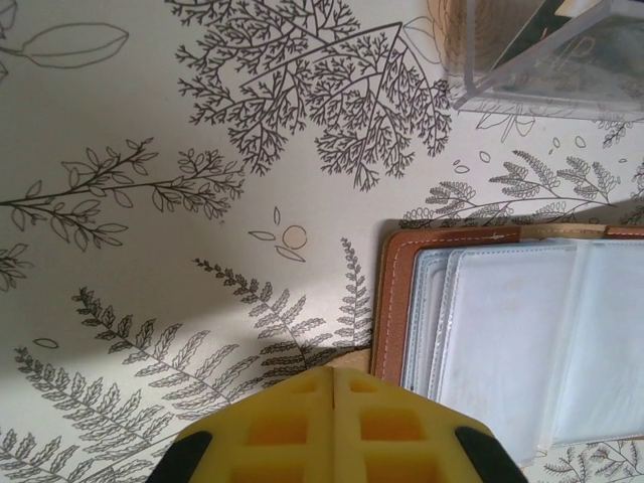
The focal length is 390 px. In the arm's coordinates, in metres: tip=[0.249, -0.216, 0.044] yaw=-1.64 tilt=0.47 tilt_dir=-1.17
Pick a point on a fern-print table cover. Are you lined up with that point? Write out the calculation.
Fern-print table cover: at (213, 158)
Where the gripper would land: (290, 330)
Error right in the picture ≈ -0.019 m
Error up in the picture ≈ 0.053 m
Picture right, in the arm's axes = (cos(yaw), sin(yaw)) = (cos(-1.64), sin(-1.64)) = (-0.069, -0.998)
Picture up, in the arm's axes = (-sin(yaw), cos(yaw)) = (0.998, -0.069)
Move = error right · picture right + error up · picture up = -0.019 · (-0.069, -0.998) + 0.053 · (0.998, -0.069) = (0.054, 0.015) m
Goal = tip + move = (0.249, -0.216) + (0.054, 0.015) = (0.303, -0.201) m
Length of the move = √(0.054² + 0.015²) = 0.056 m
Lined up (within 0.02 m)? 0.056 ≥ 0.02, so no
